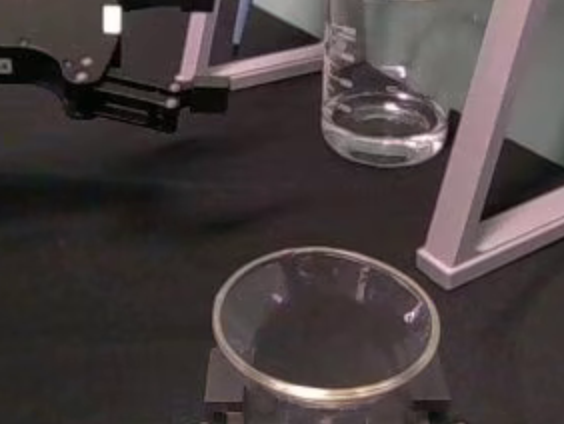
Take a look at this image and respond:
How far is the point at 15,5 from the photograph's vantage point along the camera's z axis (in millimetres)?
366

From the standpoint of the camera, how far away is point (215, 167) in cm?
50.6

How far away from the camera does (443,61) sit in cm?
49.4

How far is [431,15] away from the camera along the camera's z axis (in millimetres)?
459

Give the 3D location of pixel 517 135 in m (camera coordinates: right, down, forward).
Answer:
(0.164, -0.054, 0.547)

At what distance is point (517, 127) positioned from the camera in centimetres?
54.5

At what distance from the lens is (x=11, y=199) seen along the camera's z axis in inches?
18.49

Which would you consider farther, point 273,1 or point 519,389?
point 273,1

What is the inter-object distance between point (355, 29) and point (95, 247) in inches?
7.86

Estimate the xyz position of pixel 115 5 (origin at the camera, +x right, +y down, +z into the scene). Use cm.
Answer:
(-8.2, -10.1, 37.7)

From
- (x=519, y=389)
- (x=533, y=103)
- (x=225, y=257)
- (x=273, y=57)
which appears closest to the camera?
(x=519, y=389)

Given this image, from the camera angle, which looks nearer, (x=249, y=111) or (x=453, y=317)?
(x=453, y=317)

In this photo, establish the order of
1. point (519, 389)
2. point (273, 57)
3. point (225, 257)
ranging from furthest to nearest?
1. point (273, 57)
2. point (225, 257)
3. point (519, 389)

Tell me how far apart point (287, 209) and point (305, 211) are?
11 millimetres

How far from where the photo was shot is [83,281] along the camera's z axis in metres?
0.405

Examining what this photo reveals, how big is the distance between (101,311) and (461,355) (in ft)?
0.558

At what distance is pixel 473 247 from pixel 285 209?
0.114m

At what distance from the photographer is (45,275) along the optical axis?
410 mm

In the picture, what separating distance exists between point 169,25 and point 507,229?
0.431 m

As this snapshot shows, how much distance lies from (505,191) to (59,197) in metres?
0.272

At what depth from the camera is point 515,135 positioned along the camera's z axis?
54.9 centimetres

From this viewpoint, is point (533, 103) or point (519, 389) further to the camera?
point (533, 103)

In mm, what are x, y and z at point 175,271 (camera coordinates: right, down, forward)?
(-55, 30, 412)
